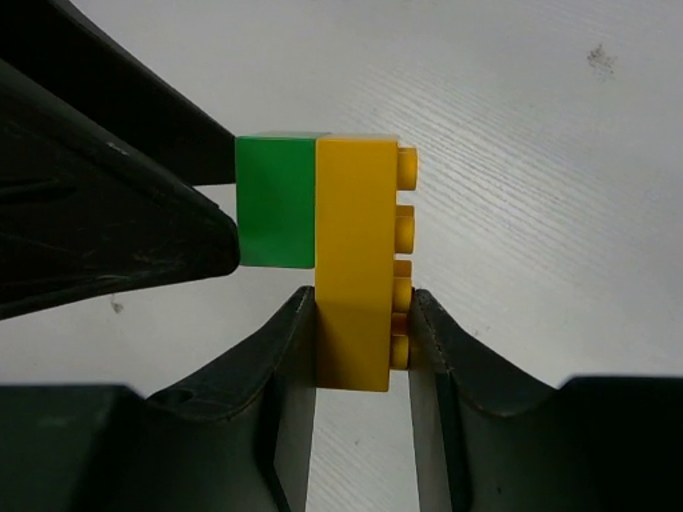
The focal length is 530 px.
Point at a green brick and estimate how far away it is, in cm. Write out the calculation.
Pixel: (278, 202)
Endpoints: (272, 266), (277, 138)
Size in the image = √((277 - 272)² + (266 - 138)²) = 128 px
Real size ≈ 3.1 cm
Depth = focal length · real size / size in the image = 530 · 3.1 / 128 = 12.8 cm
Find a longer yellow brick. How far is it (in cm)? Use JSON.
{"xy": [356, 262], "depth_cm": 12.5}
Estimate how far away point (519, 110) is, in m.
0.32
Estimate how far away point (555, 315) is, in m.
0.28
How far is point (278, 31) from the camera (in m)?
0.38
